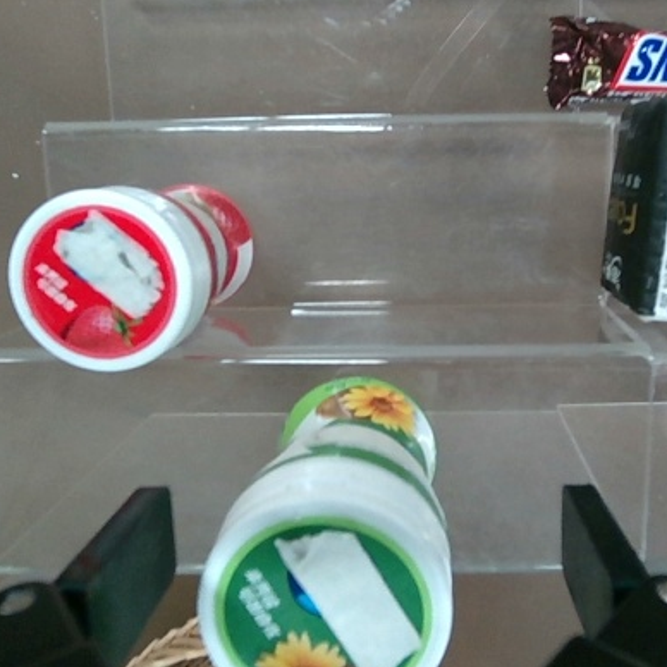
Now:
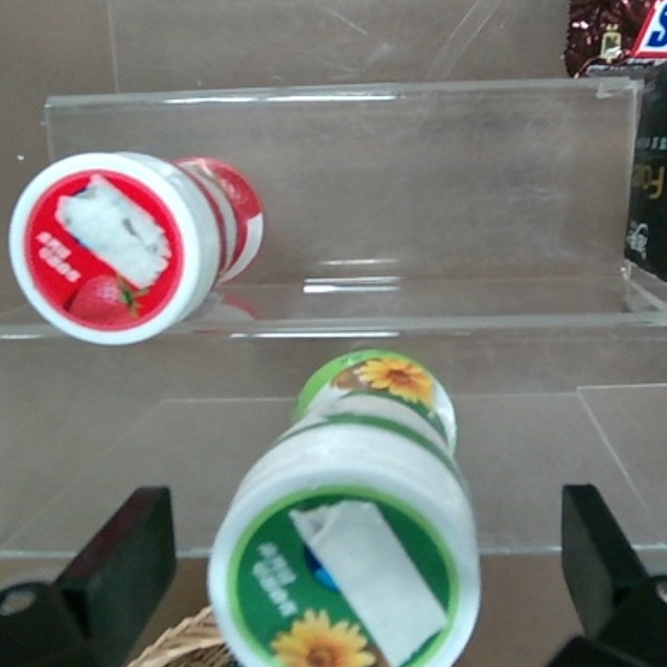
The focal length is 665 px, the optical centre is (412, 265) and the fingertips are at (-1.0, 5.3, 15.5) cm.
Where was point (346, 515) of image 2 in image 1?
[327, 544]
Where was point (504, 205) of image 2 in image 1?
[486, 233]
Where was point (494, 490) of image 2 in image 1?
[472, 511]
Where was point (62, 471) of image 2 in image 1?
[55, 489]
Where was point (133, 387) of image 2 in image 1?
[125, 406]
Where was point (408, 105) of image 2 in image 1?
[395, 137]
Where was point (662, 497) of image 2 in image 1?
[633, 518]
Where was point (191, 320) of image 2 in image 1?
[183, 346]
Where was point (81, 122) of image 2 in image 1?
[77, 148]
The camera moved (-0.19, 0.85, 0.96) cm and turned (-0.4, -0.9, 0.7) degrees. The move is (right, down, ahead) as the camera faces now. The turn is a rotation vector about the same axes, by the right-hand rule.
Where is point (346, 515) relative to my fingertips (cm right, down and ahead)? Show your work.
In image 1: (327, 544)
Lens distortion: small
Corrected for the turn = (327, 544) rotated by (0.4, 0.9, -0.7) degrees = (341, 539)
Disparity in y = 539 - 515 = 24 px
Pixels from centre = 539 - 265 = 274 px
Depth = (focal length * move down - pixels from centre * move ahead) / disparity = (665 * 0.85 - 274 * 0.96) / 24 = (565.25 - 263.04) / 24 = 302.21 / 24 = 12.6 cm
Right of the camera = (x - centre x) * depth / focal length = (346 - 412) * 12.6 / 665 = -1.3 cm
Down from the camera = (y - centre y) * depth / focal length = (515 - 265) * 12.6 / 665 = 4.7 cm
Offset = (right, down, depth) - fingertips = (-1.3, 4.7, 12.6) - (-1.0, 5.3, 15.5) = (-0.3, -0.6, -2.9) cm
Between the fingers? maybe
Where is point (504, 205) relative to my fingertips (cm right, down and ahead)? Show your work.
In image 1: (486, 233)
Lens distortion: small
Corrected for the turn = (486, 233) rotated by (0.4, 0.9, -0.7) degrees = (496, 227)
Disparity in y = 227 - 205 = 22 px
Pixels from centre = 227 - 265 = -38 px
Depth = (focal length * move down - pixels from centre * move ahead) / disparity = (665 * 0.85 - (-38) * 0.96) / 22 = (565.25 - (-36.48)) / 22 = 601.73 / 22 = 27.4 cm
Right of the camera = (x - centre x) * depth / focal length = (504 - 412) * 27.4 / 665 = 3.8 cm
Down from the camera = (y - centre y) * depth / focal length = (205 - 265) * 27.4 / 665 = -2.5 cm
Offset = (right, down, depth) - fingertips = (3.8, -2.5, 27.4) - (-1.0, 5.3, 15.5) = (4.8, -7.8, 11.9) cm
Between the fingers? no
